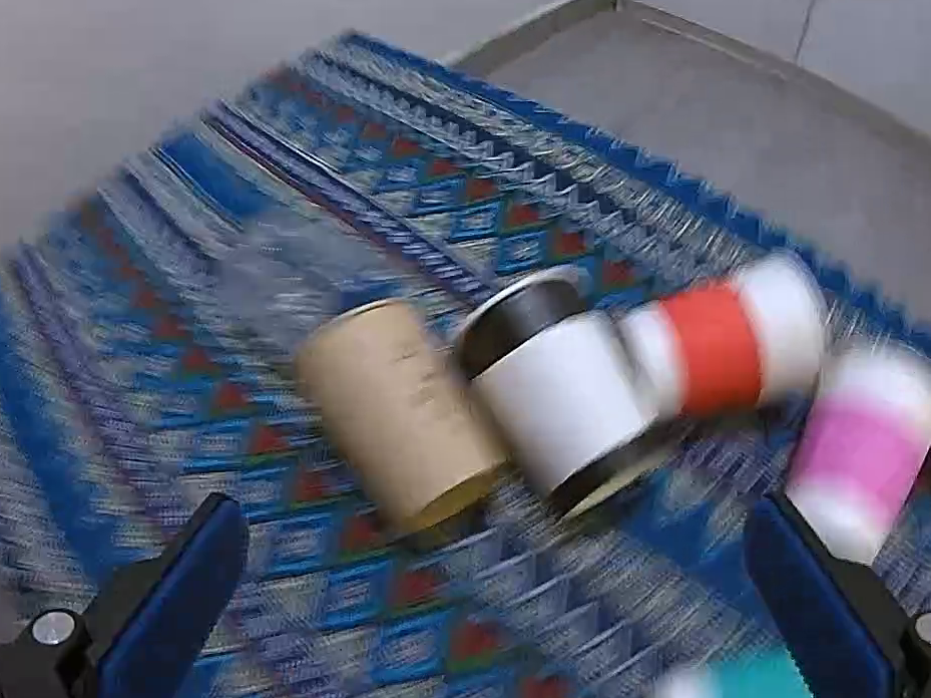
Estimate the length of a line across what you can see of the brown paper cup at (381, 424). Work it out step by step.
Actual span: about 6.0 cm
Opposite edges: (340, 450), (457, 378)
Span in pixels = sqrt((457 - 340)^2 + (450 - 378)^2) = 137 px
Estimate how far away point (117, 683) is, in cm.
6.0
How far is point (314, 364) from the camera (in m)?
0.261
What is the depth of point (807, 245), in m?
0.367
